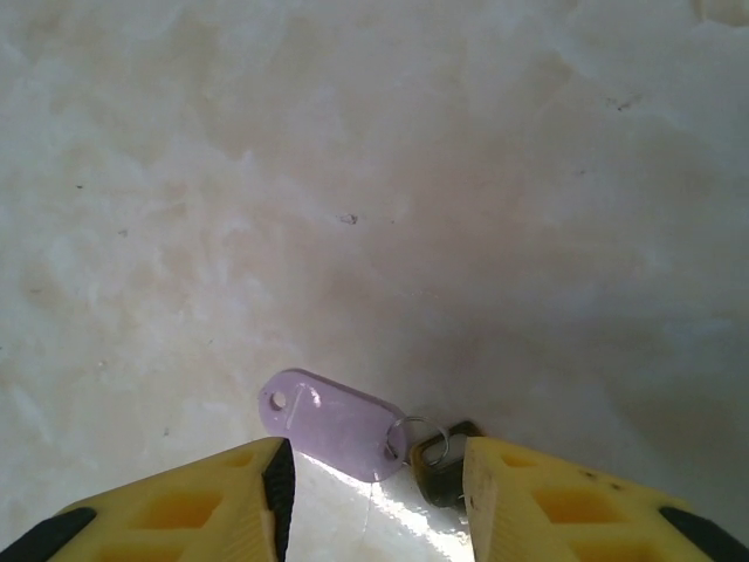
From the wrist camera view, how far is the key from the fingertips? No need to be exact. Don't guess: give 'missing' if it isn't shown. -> 5 cm
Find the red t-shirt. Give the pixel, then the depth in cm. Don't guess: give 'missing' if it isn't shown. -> missing
